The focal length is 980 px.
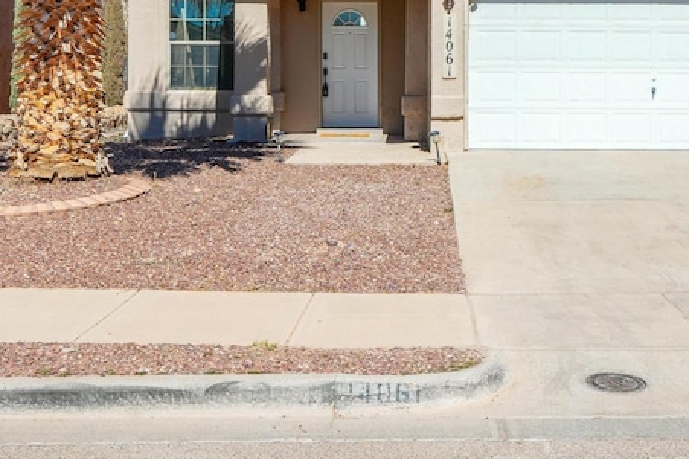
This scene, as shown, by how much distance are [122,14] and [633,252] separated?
811 inches

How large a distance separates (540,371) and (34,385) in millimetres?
2865

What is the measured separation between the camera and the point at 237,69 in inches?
638

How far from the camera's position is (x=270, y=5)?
53.3 feet

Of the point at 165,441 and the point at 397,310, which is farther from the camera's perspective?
the point at 397,310

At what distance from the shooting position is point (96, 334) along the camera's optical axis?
6621 mm

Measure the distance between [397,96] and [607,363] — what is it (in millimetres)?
11510

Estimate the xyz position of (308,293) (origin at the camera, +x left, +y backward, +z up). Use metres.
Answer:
(0.27, -7.74, -0.48)

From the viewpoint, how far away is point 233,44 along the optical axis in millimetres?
16335

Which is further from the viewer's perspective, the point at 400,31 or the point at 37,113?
the point at 400,31

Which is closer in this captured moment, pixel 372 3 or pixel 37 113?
pixel 37 113

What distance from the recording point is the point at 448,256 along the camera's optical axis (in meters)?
8.86

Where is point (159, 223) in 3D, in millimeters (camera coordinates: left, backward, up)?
(1798, -9867, 77)

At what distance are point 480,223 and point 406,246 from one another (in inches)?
51.8

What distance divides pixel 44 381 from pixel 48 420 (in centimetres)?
26

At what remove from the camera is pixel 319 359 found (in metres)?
5.93

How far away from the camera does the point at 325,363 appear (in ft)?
19.1

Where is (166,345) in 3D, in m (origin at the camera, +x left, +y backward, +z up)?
(1.09, -6.32, -0.70)

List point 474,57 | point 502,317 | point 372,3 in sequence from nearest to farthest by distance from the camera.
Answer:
1. point 502,317
2. point 474,57
3. point 372,3

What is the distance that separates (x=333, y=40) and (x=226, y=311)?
10.8 m

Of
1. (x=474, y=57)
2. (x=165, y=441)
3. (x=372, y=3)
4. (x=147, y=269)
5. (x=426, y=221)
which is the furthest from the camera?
(x=372, y=3)

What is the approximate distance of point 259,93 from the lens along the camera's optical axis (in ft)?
53.0

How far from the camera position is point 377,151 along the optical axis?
14813 mm
